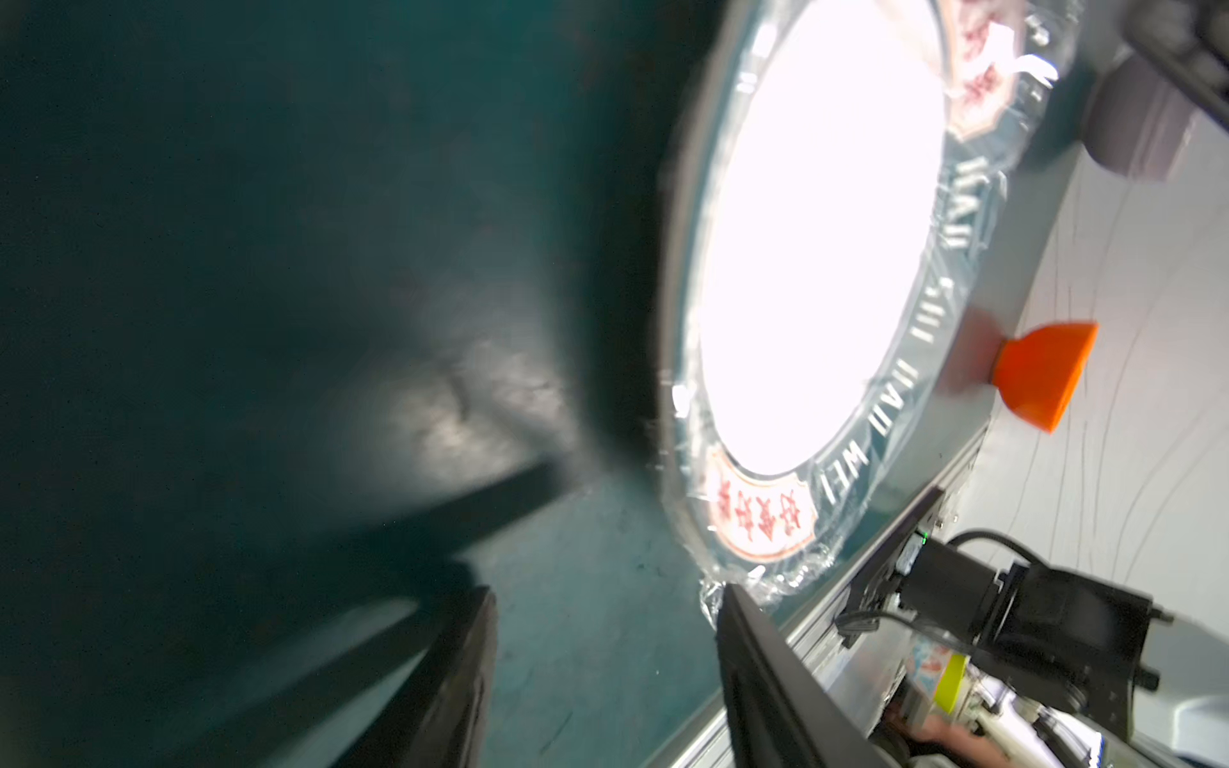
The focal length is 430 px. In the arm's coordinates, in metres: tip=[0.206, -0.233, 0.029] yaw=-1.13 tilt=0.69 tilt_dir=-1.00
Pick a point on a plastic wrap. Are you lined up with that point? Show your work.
Plastic wrap: pixel (838, 185)
Where the gripper would land, going straight down: (567, 569)
Gap right in the image ≈ 0.099 m
Gap up in the image ≈ 0.084 m
Image right, in the arm's axes = (cos(yaw), sin(yaw)) = (cos(-1.13), sin(-1.13)) = (0.427, -0.904)
Image up, in the arm's axes = (-sin(yaw), cos(yaw)) = (0.904, 0.427)
Move = gap right × image right + gap up × image up = 0.099 × (0.427, -0.904) + 0.084 × (0.904, 0.427) = (0.118, -0.054) m
Goal = tip + move = (0.206, -0.233) + (0.118, -0.054) = (0.324, -0.287) m
Length of the move = √(0.118² + (-0.054)²) = 0.130 m
Lined up (within 0.02 m)? 0.130 ≥ 0.02, so no
